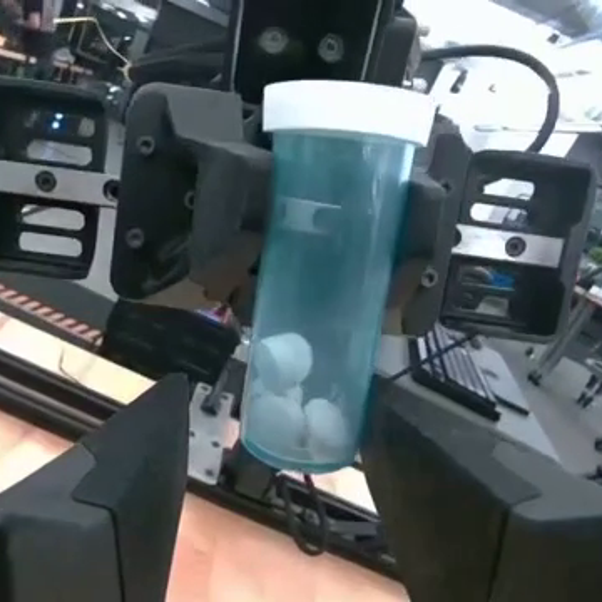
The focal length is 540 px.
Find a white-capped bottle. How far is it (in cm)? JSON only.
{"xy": [323, 275], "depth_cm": 8.6}
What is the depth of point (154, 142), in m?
0.14
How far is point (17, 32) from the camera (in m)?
4.53
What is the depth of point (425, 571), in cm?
7.7
